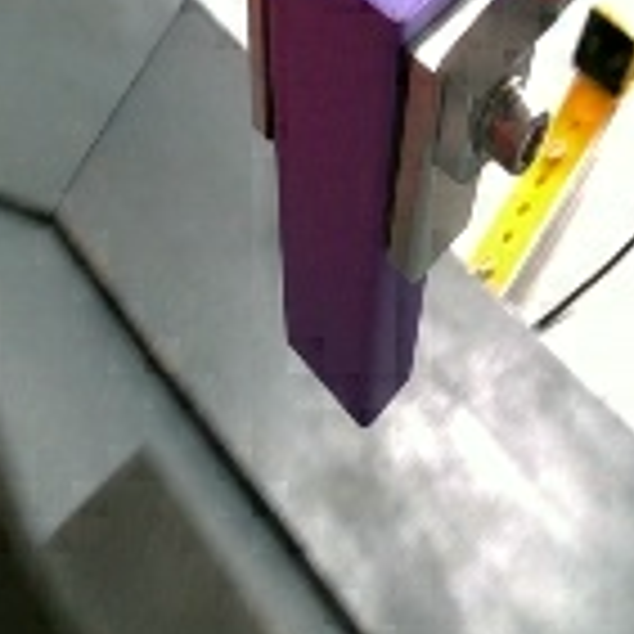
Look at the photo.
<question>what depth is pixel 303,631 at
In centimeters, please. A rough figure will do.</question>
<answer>It's about 33 cm away.</answer>
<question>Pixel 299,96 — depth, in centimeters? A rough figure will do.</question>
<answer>Looks like 14 cm.</answer>
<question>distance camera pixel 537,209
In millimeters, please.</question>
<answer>It's 521 mm away.</answer>
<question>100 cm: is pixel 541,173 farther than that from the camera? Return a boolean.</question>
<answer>false</answer>
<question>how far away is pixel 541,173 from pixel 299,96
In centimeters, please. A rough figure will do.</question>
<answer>Looks like 42 cm.</answer>
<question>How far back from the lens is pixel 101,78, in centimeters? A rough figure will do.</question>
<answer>About 50 cm.</answer>
